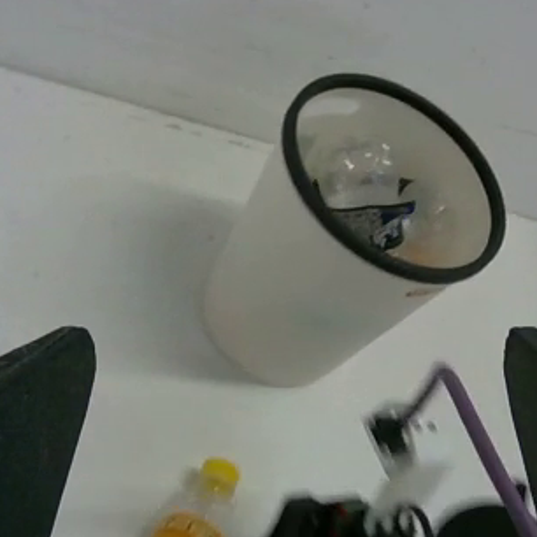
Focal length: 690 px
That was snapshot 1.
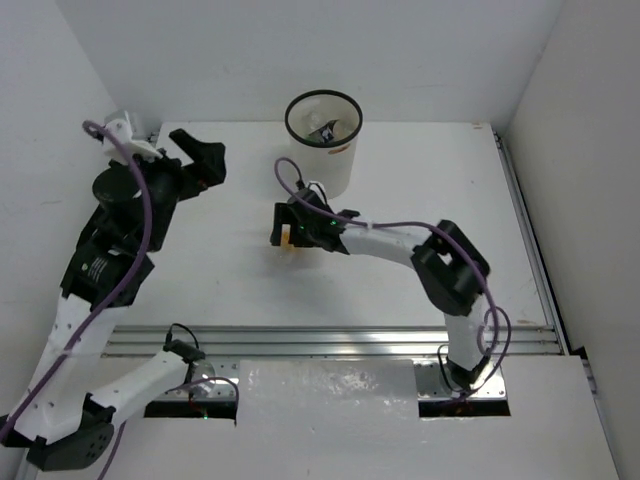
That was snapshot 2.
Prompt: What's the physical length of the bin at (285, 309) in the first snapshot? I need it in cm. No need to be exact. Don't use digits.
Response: twenty-eight centimetres

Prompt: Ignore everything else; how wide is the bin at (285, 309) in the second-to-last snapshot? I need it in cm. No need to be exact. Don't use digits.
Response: sixteen centimetres

